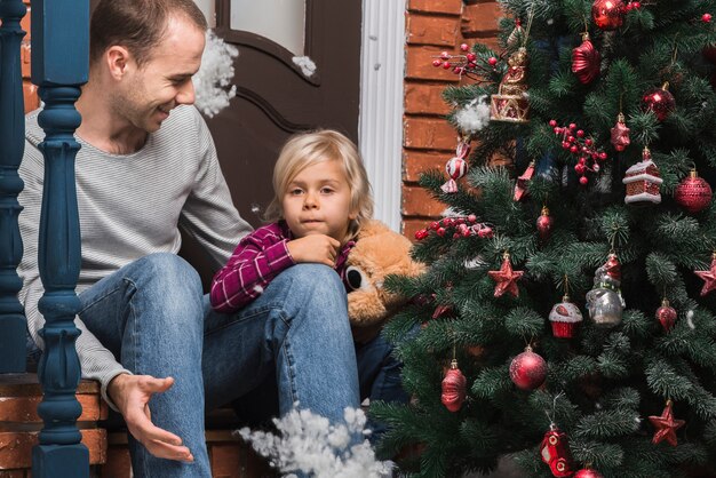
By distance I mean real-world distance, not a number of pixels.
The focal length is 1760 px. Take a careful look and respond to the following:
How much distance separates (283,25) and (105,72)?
1.26m

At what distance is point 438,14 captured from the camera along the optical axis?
4.82 metres

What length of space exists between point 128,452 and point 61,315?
607mm

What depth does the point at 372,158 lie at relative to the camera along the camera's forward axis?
4820 mm

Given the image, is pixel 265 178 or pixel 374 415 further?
pixel 265 178

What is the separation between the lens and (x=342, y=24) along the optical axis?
4753 millimetres

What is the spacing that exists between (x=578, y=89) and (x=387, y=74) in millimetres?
1690

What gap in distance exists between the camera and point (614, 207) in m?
3.05

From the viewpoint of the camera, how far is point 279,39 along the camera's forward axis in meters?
4.69

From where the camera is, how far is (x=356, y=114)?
15.8ft

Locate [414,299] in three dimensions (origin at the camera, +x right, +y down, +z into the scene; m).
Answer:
(0.11, 0.12, 3.51)

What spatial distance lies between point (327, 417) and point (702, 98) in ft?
2.89

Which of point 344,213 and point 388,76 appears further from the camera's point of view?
point 388,76

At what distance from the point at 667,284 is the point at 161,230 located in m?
1.16

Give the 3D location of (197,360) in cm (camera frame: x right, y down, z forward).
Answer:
(-28, 21, 309)

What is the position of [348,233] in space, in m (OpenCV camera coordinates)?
(-0.02, -0.01, 3.75)

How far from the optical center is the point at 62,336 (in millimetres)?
2831

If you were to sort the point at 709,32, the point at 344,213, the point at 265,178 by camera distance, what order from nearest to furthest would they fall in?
the point at 709,32
the point at 344,213
the point at 265,178

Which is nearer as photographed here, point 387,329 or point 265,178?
point 387,329

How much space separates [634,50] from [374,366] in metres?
0.90

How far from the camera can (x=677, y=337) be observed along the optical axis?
297 cm

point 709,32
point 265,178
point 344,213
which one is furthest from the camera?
point 265,178

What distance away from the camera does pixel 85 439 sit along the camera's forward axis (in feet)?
10.1
